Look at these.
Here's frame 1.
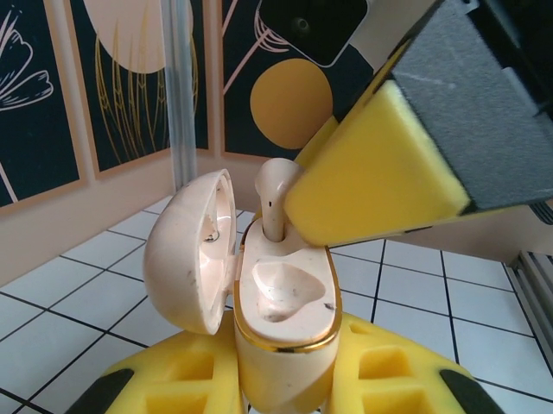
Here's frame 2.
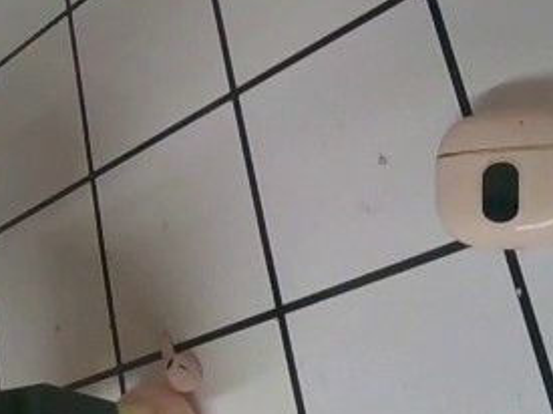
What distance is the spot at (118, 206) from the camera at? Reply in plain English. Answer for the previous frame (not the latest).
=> That's 0.669 m.
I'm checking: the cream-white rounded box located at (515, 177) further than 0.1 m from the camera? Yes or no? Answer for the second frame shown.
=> Yes.
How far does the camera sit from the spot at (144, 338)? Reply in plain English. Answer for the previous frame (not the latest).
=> Estimated at 0.406 m.
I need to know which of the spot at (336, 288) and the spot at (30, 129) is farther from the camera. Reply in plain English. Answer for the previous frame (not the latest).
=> The spot at (30, 129), it's more distant.
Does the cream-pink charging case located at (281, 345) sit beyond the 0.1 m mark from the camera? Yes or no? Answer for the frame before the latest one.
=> No.
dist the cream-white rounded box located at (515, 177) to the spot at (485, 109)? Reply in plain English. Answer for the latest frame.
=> It's about 0.043 m.
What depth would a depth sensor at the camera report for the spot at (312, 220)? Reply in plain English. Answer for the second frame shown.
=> Approximately 0.320 m.
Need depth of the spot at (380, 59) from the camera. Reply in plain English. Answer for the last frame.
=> Depth: 0.309 m.
